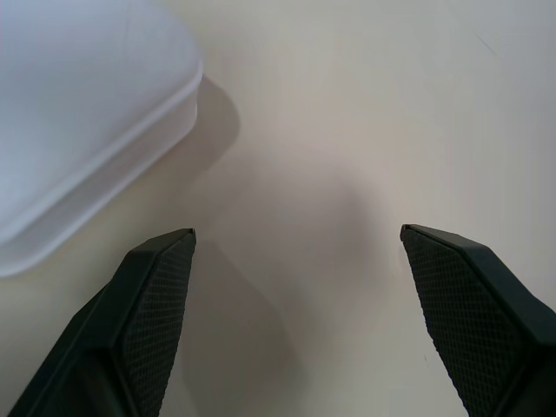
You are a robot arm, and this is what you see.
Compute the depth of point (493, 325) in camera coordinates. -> Estimated at 2.4 inches.
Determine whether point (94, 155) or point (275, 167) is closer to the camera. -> Point (94, 155) sits closer.
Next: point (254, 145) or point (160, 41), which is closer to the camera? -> I'd say point (160, 41).
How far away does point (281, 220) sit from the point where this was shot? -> Somewhere near 4.6 inches.
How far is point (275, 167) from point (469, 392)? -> About 3.3 inches.
